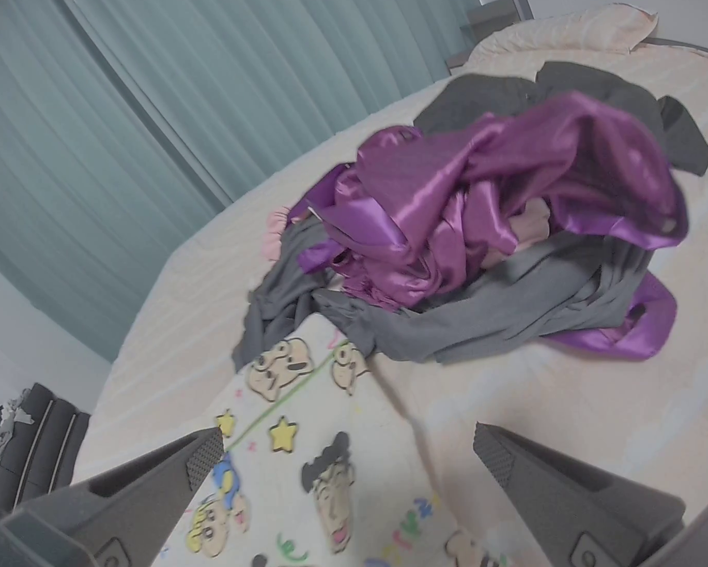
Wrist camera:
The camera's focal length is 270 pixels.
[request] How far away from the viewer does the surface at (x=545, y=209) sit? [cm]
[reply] About 13.2 centimetres.
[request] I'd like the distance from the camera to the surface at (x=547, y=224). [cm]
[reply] Looks like 13.4 centimetres.
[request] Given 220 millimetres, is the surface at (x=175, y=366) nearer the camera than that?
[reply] Nope
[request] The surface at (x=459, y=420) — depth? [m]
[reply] Estimated at 0.134 metres.
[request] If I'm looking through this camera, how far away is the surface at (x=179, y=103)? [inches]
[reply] The depth is 37.3 inches.
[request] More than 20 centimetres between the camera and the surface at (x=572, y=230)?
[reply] Nope
